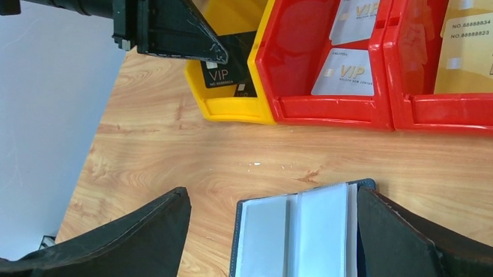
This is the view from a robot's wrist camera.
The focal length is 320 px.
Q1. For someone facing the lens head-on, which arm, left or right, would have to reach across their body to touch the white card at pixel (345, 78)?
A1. right

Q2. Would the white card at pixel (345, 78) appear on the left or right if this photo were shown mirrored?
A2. left

